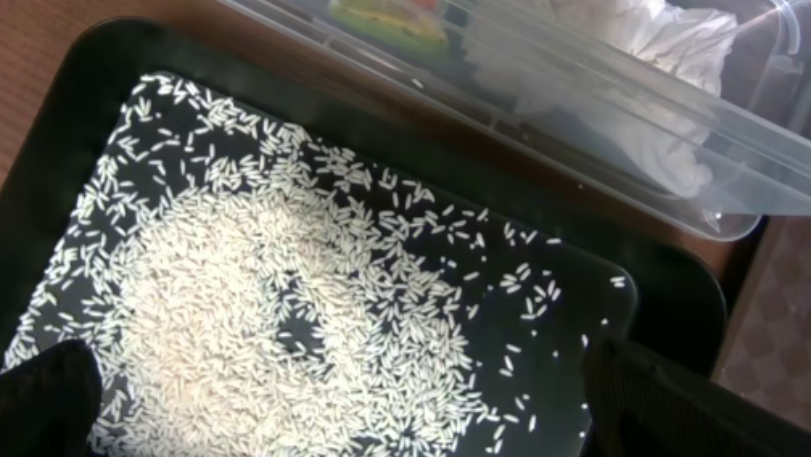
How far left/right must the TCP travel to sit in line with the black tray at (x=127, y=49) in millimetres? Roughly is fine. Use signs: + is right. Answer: -87
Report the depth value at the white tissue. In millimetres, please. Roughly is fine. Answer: 208
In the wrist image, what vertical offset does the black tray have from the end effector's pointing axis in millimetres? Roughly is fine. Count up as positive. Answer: 26
